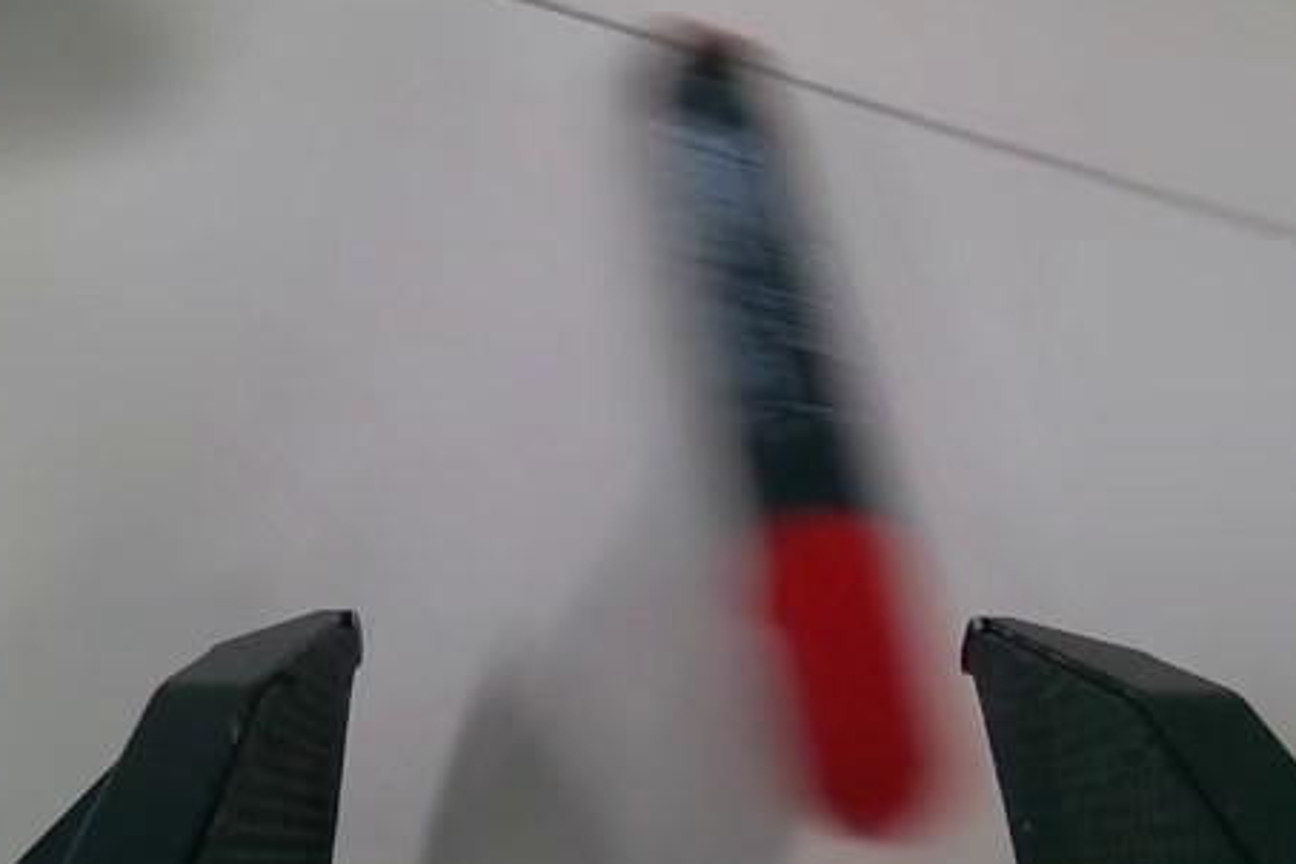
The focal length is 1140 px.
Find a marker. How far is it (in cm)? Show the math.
Pixel: (788, 490)
Edges: (736, 443), (845, 417)
Apparent size = sqrt((845 - 736)^2 + (443 - 417)^2) = 112 px
Physical size ≈ 1.4 cm
Depth = focal length * physical size / apparent size = 1140 * 1.4 / 112 = 14.2 cm
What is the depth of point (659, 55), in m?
0.18
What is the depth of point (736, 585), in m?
0.13
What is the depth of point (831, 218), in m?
0.16
